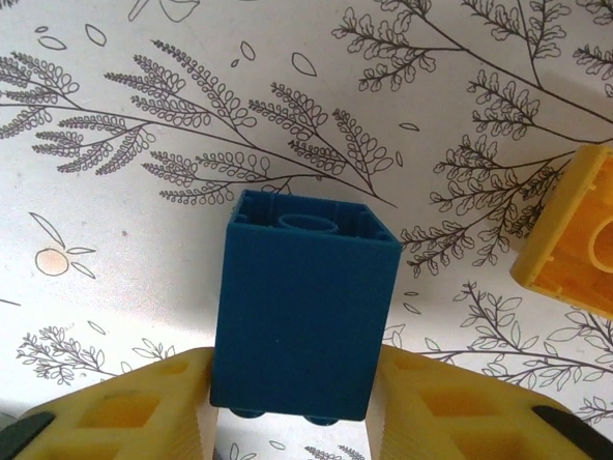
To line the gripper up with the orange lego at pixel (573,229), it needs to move 0.06 m to the right.
